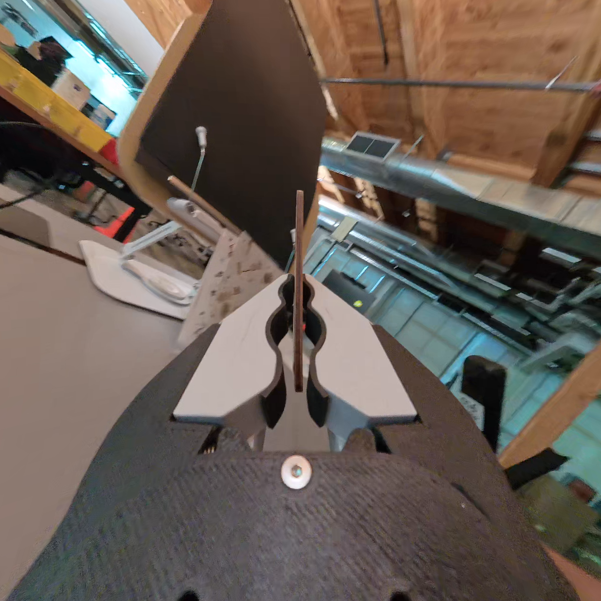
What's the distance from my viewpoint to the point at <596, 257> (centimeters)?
It's roughly 212.4 cm from the lens.

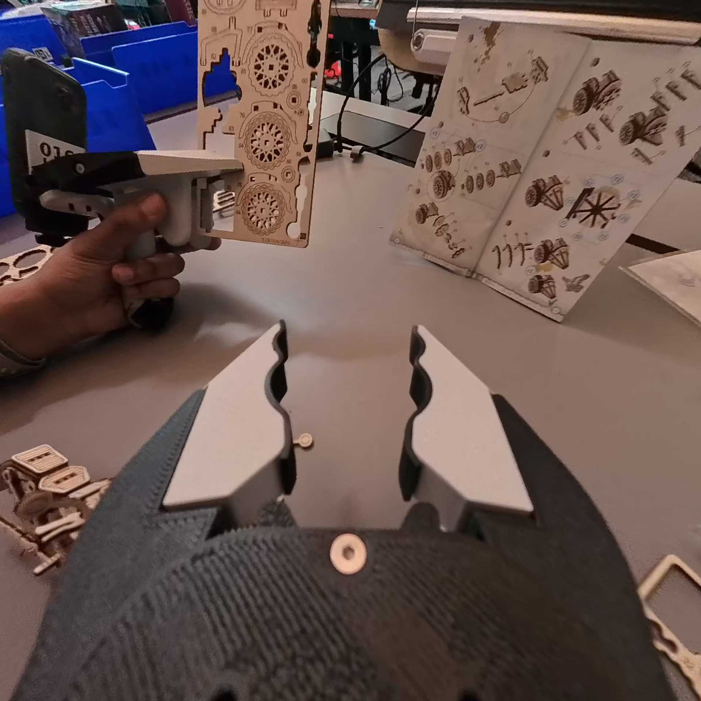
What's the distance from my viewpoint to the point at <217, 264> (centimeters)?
It's roughly 31.6 cm from the lens.

